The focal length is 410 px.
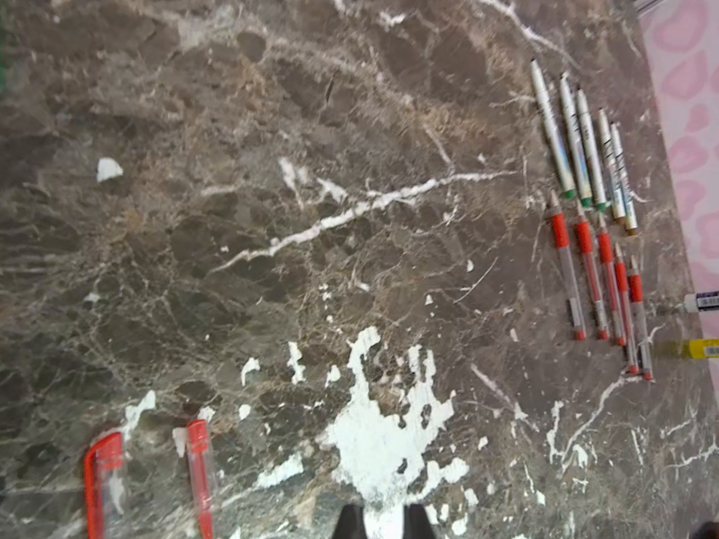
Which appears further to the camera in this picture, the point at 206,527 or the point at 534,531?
the point at 534,531

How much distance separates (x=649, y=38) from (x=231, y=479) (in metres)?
0.853

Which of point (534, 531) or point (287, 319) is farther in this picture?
point (534, 531)

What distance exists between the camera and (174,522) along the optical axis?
17.2cm

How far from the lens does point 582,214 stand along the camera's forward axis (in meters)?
0.410

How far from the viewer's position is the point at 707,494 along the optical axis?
20.01 inches

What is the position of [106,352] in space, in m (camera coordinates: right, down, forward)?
(-0.102, 0.032, 0.171)

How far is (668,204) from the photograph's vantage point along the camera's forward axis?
590mm

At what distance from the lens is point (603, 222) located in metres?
0.436

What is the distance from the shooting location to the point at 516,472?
299 mm

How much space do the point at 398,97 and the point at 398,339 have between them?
0.157 m

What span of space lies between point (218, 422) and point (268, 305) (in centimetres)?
5.6

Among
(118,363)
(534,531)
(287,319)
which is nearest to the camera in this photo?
(118,363)

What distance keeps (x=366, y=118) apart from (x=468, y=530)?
0.263 m

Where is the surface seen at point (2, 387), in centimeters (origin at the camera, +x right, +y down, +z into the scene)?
(-12.6, 4.0, 15.2)

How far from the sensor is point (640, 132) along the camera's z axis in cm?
56.7

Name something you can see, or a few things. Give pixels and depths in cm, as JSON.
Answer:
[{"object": "loose red caps", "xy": [96, 498], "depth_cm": 15.6}, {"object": "marble table", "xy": [317, 115], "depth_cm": 25.2}]

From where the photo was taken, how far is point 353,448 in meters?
0.226
